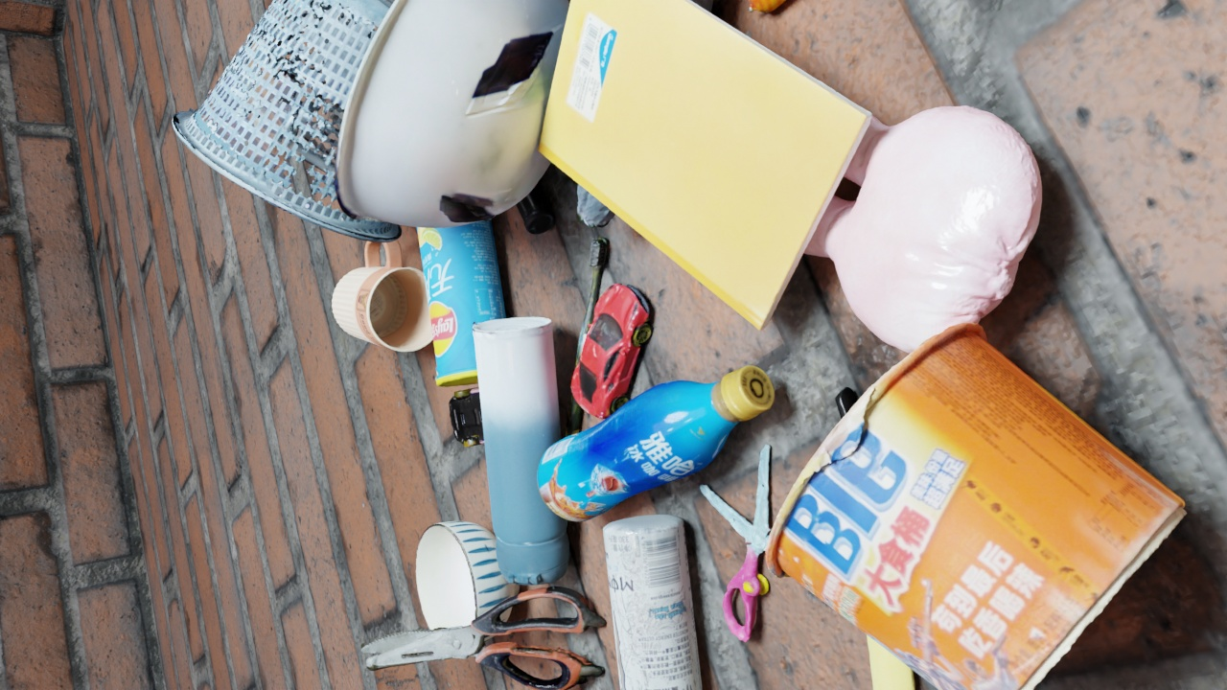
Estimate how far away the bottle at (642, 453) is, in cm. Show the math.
Opposite edges: (539, 489), (774, 386)
True size across the view ~ 17.7 cm
Apparent size = sqrt((774 - 539)**2 + (489 - 386)**2) = 257 px
Focal length ~ 880 px
Distance = focal length * true size / apparent size = 880 * 17.7 / 257 = 60.6 cm
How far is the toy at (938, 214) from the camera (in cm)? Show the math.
Opposite edges: (991, 112), (876, 336)
True size across the view ~ 12.9 cm
Apparent size = sqrt((991 - 876)**2 + (336 - 112)**2) = 252 px
Distance = focal length * true size / apparent size = 880 * 12.9 / 252 = 45.0 cm
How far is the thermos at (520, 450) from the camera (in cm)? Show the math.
Opposite edges: (512, 317), (534, 585)
True size across the view ~ 21.9 cm
Apparent size = sqrt((534 - 512)**2 + (585 - 317)**2) = 269 px
Distance = focal length * true size / apparent size = 880 * 21.9 / 269 = 71.6 cm
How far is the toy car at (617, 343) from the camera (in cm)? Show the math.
Opposite edges: (634, 286), (588, 413)
True size across the view ~ 10.2 cm
Apparent size = sqrt((634 - 588)**2 + (413 - 286)**2) = 135 px
Distance = focal length * true size / apparent size = 880 * 10.2 / 135 = 66.5 cm
